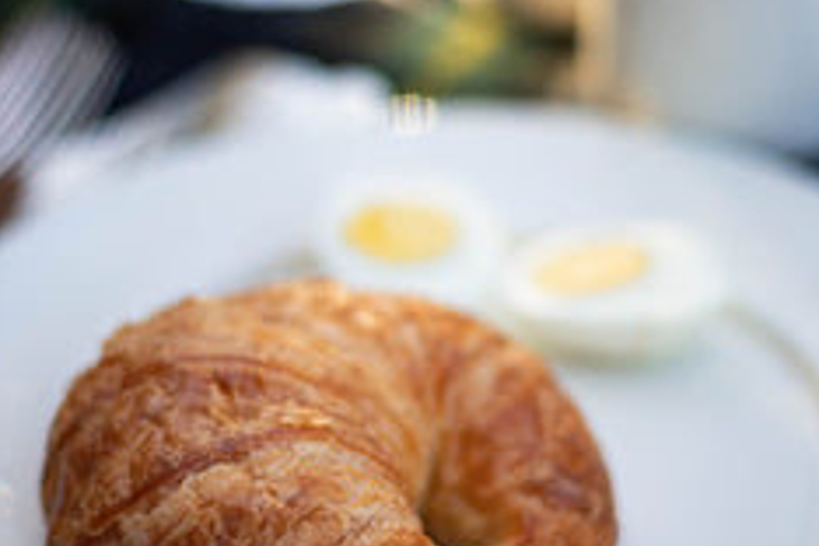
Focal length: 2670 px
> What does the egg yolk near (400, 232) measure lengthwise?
The longest measurement of the egg yolk near (400, 232) is around 27mm.
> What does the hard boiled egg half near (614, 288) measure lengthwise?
The longest measurement of the hard boiled egg half near (614, 288) is around 51mm.
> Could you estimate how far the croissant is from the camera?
The image puts the croissant at a depth of 512mm.
